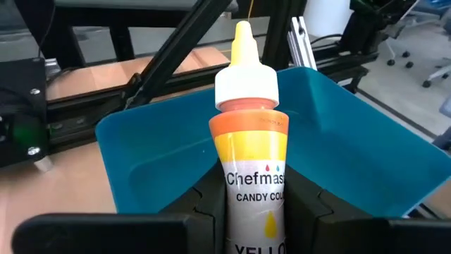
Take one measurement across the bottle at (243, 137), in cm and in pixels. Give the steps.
True span ≈ 2.8 cm
Edge pixels: (213, 137), (287, 137)
Apparent span = 287 - 213 = 74 px
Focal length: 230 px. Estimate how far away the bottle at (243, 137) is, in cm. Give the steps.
Depth = focal length * true span / apparent span = 230 * 2.8 / 74 = 8.7 cm
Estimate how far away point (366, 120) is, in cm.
24.7
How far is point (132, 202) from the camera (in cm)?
20.3
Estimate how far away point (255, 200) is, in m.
0.08
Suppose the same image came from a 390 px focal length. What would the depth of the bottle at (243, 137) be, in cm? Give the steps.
Depth = focal length * true span / apparent span = 390 * 2.8 / 74 = 14.8 cm
